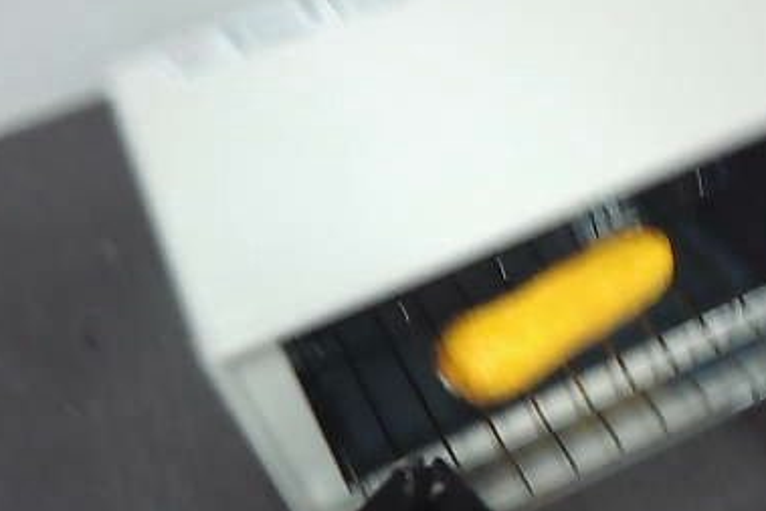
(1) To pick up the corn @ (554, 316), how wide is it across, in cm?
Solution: 4.4
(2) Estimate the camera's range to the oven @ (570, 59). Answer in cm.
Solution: 39.2
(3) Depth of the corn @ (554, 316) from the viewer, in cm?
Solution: 41.7
